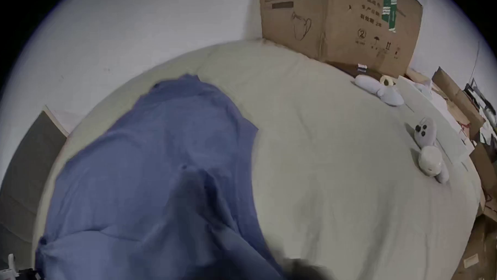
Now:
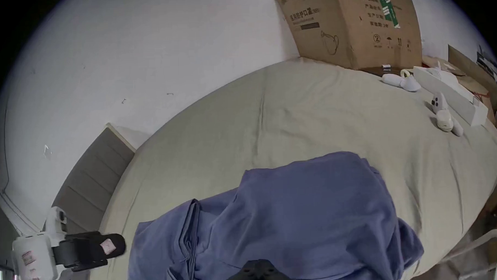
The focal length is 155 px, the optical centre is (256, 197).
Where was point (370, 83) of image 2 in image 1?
[338, 82]
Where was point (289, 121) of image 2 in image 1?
[193, 132]
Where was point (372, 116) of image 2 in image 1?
[330, 138]
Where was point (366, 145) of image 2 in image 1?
[301, 206]
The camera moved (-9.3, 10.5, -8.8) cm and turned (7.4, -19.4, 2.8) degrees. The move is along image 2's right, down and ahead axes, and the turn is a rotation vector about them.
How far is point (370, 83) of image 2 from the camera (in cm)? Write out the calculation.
Same point in image 1: (338, 82)
Lens distortion: too large to triangulate
Estimated depth ≈ 29.7 cm
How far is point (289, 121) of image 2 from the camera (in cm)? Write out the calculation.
Same point in image 1: (193, 132)
Lens distortion: too large to triangulate
Estimated depth ≈ 30.8 cm
